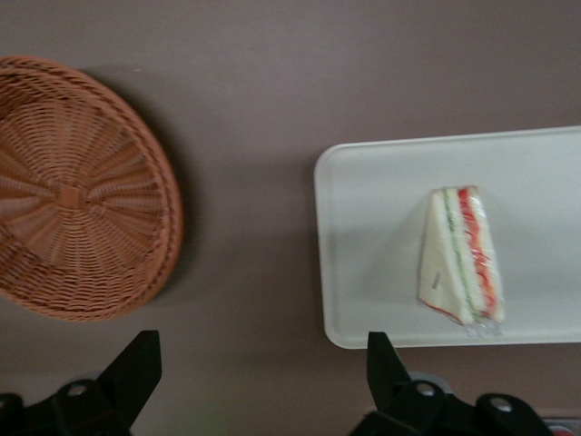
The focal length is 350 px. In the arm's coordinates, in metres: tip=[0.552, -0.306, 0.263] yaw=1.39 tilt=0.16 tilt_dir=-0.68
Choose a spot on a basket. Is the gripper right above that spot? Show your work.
Basket: at (92, 222)
Spot straight below the gripper: (298, 200)
Gap right in the image ≈ -0.249 m
Gap up in the image ≈ -0.027 m
Image right, in the arm's axes = (cos(yaw), sin(yaw)) = (cos(1.39), sin(1.39)) = (0.180, 0.984)
Image up, in the arm's axes = (-sin(yaw), cos(yaw)) = (-0.984, 0.180)
Move = gap right × image right + gap up × image up = -0.249 × (0.180, 0.984) + (-0.027) × (-0.984, 0.180) = (-0.018, -0.250) m
Goal = tip + move = (0.552, -0.306) + (-0.018, -0.250) = (0.534, -0.556) m
Length of the move = √((-0.018)² + (-0.250)²) = 0.251 m
Lined up (within 0.02 m)? 0.251 ≥ 0.02, so no
